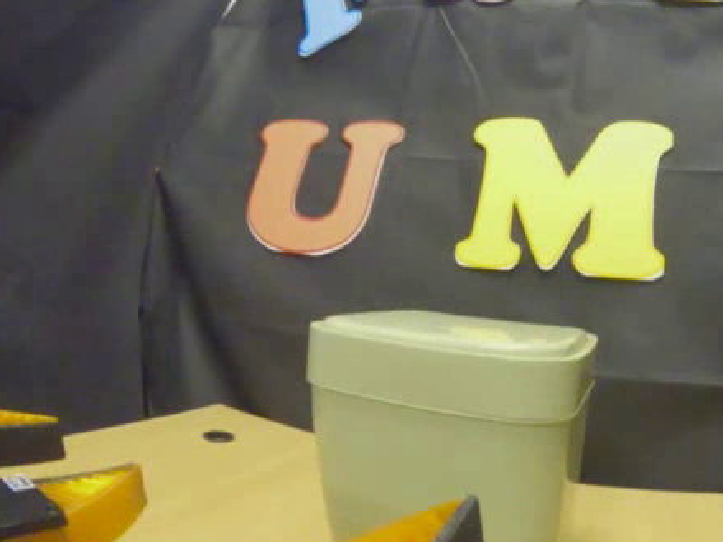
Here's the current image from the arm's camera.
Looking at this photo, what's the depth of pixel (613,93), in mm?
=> 807
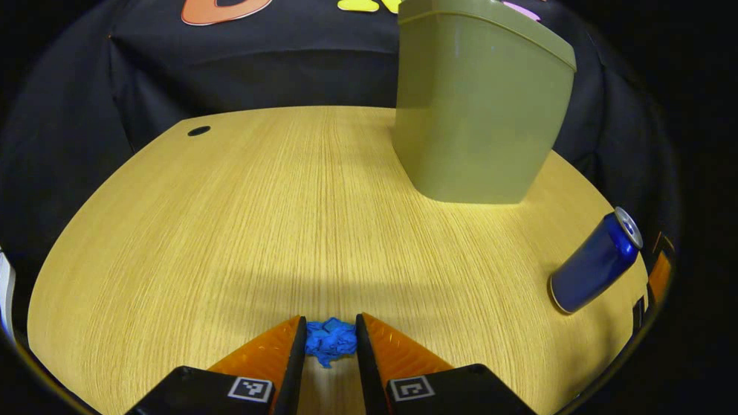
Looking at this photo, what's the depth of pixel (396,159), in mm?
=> 318
